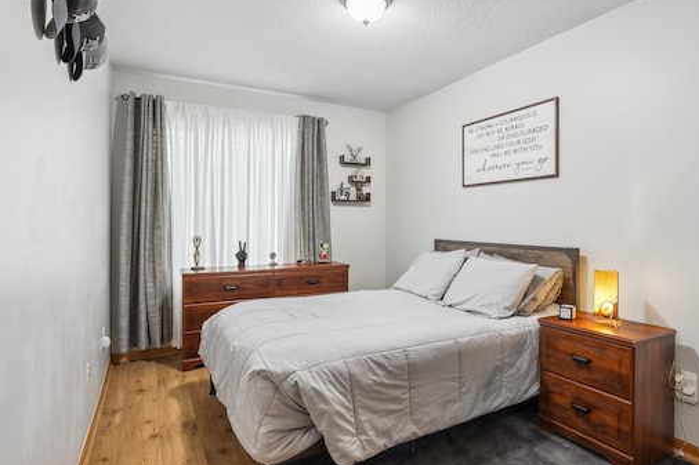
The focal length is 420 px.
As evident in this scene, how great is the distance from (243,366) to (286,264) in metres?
2.33

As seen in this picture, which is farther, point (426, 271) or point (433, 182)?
point (433, 182)

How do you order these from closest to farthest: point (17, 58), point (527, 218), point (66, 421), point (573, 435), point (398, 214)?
point (17, 58) < point (66, 421) < point (573, 435) < point (527, 218) < point (398, 214)

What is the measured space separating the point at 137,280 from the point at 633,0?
421 cm

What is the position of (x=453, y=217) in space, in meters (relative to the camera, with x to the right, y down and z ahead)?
(0.99, -0.14, 3.91)

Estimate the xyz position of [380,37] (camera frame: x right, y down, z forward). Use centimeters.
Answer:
(23, -140, 298)

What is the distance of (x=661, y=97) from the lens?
2.28 m

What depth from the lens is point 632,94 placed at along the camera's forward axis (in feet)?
7.96

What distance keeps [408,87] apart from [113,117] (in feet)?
8.77

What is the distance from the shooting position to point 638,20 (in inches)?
93.7

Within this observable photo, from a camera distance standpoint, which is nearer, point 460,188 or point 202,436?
point 202,436

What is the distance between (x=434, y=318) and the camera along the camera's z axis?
2.55 meters

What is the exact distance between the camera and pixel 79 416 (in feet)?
6.98

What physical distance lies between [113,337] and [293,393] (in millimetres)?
2693

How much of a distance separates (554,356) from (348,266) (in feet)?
7.49

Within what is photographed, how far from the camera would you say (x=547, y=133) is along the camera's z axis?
296 centimetres

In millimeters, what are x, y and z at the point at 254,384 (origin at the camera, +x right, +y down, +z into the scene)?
(-394, 638, 1810)

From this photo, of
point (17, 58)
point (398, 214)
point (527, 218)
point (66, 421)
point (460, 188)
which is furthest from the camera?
point (398, 214)

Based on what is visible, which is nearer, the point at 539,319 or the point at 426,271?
the point at 539,319

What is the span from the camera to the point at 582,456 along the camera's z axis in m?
2.15

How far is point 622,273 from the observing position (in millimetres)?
2488

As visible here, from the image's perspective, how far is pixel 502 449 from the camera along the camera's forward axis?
87.9 inches

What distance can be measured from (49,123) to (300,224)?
2.97 m
